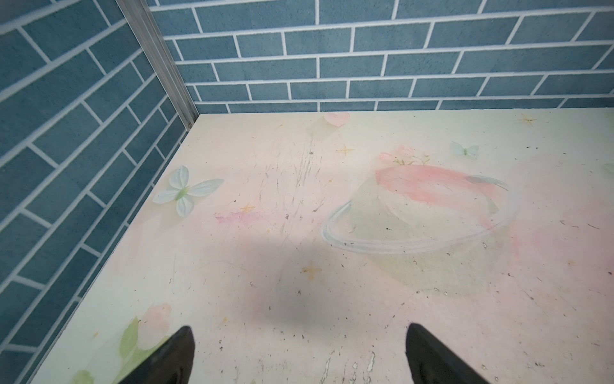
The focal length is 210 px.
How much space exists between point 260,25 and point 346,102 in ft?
0.69

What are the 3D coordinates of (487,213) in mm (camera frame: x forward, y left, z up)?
(288, -254, -5)

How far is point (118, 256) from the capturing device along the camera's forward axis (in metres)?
0.31

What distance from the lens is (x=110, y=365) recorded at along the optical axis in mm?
232

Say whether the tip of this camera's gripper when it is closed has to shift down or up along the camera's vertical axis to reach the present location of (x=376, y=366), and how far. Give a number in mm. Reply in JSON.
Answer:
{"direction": "down", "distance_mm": 91}

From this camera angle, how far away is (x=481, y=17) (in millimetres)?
333

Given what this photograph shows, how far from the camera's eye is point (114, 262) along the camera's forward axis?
0.30 meters

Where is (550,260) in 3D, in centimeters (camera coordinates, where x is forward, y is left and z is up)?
(24.8, -29.2, -5.3)

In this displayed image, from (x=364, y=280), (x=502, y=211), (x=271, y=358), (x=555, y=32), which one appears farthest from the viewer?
(x=555, y=32)

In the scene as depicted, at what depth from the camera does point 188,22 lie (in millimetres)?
393

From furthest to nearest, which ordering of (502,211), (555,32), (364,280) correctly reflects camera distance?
(555,32), (502,211), (364,280)

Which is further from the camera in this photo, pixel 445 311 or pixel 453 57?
pixel 453 57

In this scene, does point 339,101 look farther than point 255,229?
Yes

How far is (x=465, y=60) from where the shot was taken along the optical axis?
376 mm

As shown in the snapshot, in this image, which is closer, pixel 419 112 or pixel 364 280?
pixel 364 280

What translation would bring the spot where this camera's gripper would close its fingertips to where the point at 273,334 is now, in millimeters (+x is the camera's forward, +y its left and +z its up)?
(138, 26, -74)

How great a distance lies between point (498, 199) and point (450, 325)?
19.0 centimetres

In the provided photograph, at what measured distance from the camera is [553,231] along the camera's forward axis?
0.27m

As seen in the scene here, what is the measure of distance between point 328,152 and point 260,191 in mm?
138

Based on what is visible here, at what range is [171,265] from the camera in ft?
0.96

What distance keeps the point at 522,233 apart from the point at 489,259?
6.2cm

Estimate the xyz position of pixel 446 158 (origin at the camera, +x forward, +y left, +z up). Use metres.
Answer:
(0.349, -0.240, 0.077)

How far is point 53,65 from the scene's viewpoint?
28.1cm

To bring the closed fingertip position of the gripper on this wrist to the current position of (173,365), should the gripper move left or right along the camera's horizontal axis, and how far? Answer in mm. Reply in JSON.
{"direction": "left", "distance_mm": 43}

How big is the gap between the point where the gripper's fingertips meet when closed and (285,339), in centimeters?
15.5

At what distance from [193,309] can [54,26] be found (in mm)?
387

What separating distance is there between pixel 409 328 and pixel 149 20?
566mm
